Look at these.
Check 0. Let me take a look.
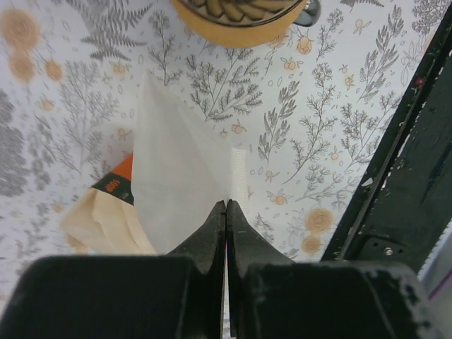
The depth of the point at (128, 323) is 0.03 m.
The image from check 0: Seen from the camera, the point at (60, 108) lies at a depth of 0.35 m.
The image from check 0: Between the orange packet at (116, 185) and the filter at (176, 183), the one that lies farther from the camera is the orange packet.
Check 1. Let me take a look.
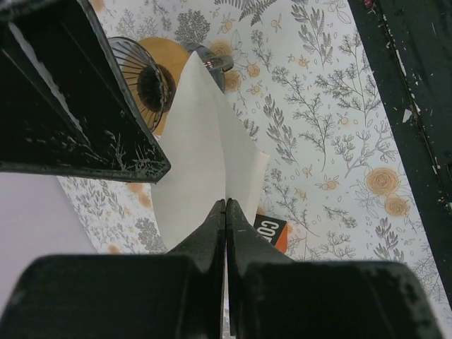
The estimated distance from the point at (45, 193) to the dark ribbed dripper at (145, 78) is 0.49 m.
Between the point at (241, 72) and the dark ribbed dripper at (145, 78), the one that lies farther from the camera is the point at (241, 72).
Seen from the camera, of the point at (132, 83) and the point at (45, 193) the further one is the point at (45, 193).
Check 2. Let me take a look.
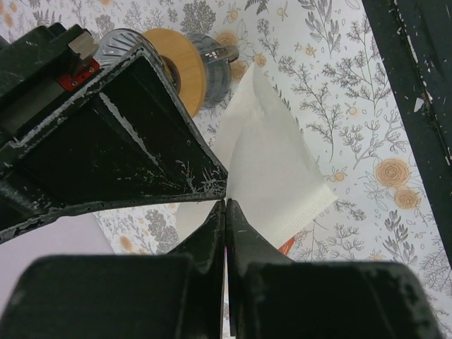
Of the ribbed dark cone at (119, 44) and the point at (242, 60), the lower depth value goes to the ribbed dark cone at (119, 44).
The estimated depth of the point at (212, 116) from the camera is 0.46 m.
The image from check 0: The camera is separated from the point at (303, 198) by 0.39 m.
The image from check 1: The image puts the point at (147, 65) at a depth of 0.34 m.
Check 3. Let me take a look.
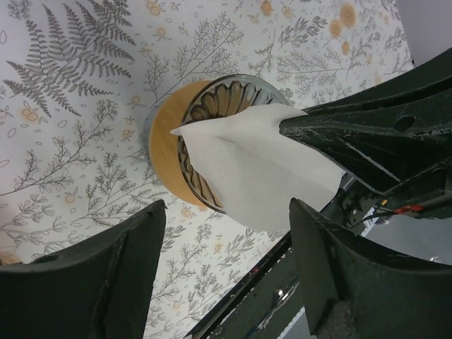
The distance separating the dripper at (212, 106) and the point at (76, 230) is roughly 0.22 m.
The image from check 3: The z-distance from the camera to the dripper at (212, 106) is 0.21 m.
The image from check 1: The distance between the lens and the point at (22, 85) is 0.09 m.
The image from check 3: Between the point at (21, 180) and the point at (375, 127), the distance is 0.32 m.
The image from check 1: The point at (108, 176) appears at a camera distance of 0.11 m.
